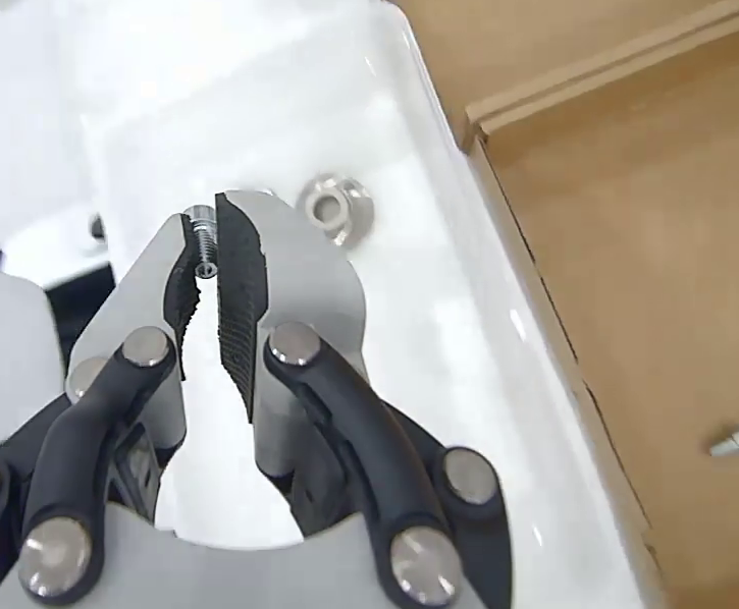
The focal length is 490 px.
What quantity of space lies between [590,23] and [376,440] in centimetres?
34.4

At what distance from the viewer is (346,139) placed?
0.346 metres

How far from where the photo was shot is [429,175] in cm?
33.7

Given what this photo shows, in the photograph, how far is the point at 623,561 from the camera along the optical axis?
1.076 ft

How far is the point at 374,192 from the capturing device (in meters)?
0.343

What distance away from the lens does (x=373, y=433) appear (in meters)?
0.077

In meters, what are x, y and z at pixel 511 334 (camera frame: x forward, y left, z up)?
(0.329, -0.083, -0.018)

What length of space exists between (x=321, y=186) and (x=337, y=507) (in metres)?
0.277

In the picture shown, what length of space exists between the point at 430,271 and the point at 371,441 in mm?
268

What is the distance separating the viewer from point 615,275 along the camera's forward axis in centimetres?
32.3

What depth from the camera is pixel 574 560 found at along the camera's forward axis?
33.2 cm

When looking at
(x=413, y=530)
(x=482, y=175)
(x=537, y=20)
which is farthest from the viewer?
(x=537, y=20)

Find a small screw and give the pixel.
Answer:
(203, 214)

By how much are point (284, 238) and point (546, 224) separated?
0.846 ft

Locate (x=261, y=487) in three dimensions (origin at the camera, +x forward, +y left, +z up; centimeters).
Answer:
(36.2, 8.0, -13.2)

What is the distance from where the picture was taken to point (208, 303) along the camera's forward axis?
36.7 centimetres

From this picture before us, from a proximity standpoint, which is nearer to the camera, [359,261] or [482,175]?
[482,175]

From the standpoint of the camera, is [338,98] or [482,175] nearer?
[482,175]

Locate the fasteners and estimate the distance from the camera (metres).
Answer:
[737, 440], 0.309 metres
